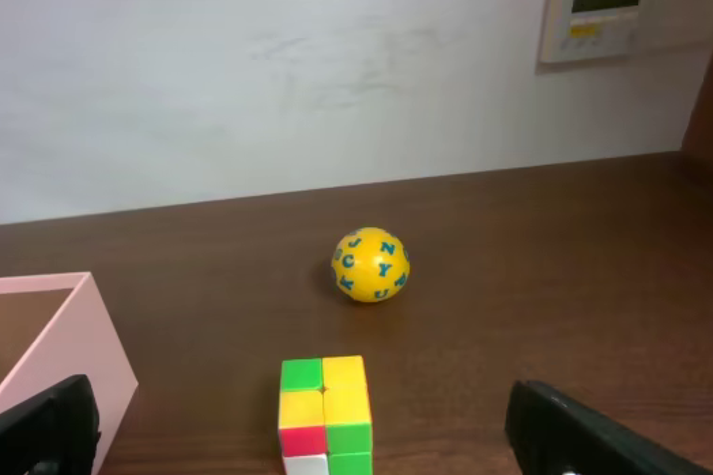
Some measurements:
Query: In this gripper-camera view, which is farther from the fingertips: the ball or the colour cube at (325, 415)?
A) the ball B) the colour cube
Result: A) the ball
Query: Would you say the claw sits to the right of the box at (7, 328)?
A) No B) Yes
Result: B) Yes
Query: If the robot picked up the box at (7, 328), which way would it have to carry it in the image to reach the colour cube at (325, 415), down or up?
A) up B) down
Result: B) down
